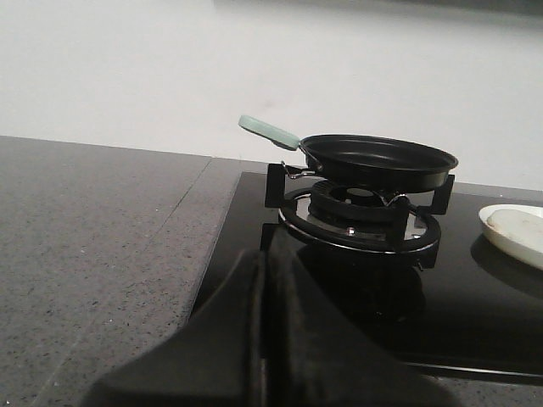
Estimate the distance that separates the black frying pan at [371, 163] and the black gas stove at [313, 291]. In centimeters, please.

41.5

